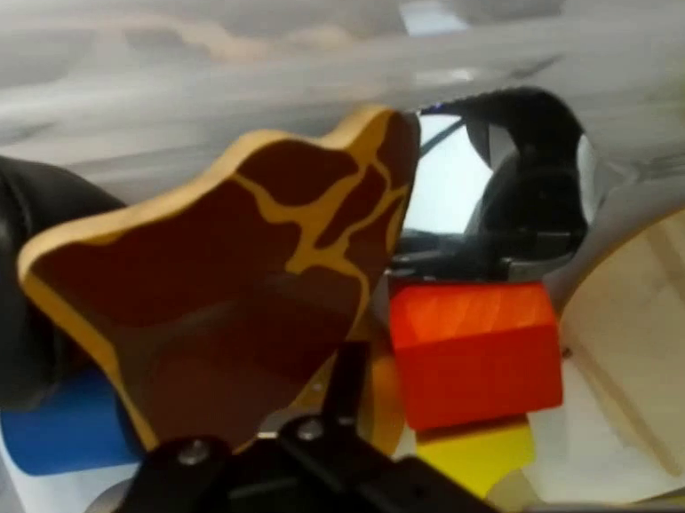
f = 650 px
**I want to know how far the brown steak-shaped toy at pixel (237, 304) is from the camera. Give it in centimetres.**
About 14.5 centimetres.

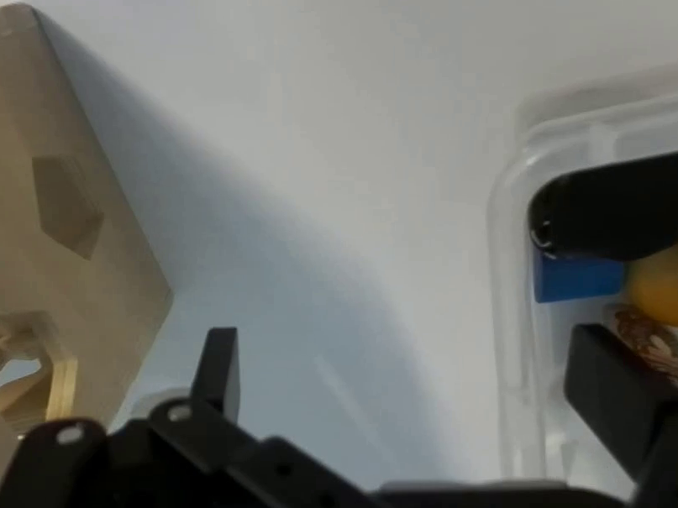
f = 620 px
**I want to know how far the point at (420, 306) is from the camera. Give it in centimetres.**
About 28.8 centimetres.

